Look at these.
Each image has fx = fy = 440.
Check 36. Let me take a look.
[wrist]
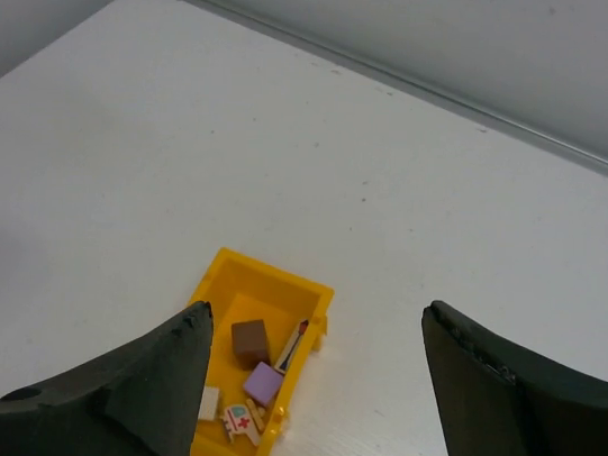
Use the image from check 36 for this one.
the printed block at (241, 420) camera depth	40.8 cm
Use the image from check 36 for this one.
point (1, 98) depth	64.8 cm
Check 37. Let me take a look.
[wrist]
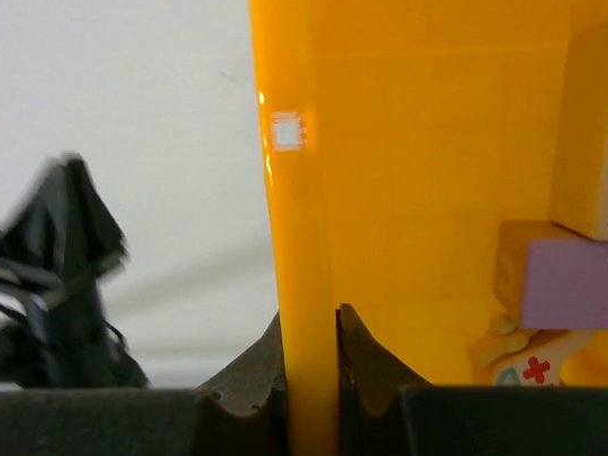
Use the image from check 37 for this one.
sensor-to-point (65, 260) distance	31.8 cm
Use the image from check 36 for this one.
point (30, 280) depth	49.4 cm
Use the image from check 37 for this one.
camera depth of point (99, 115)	68.6 cm
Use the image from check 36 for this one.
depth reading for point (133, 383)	8.7 cm
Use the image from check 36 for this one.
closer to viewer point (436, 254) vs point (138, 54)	Point (436, 254)
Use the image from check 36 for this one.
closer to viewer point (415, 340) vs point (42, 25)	Point (415, 340)
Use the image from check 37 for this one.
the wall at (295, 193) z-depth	8.1 cm
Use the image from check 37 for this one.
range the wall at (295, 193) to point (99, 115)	69.9 cm
